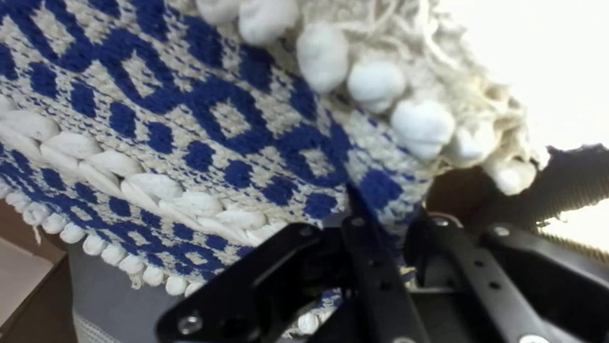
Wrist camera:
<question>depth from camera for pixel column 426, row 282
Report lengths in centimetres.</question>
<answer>11.7 cm</answer>
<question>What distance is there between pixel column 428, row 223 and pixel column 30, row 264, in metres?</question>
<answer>3.191 m</answer>
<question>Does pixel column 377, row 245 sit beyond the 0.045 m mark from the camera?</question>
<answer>yep</answer>
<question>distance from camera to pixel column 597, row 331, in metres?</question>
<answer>0.091 m</answer>
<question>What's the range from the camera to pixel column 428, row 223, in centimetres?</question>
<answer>12.6 cm</answer>
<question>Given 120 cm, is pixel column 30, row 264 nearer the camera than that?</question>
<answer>nope</answer>
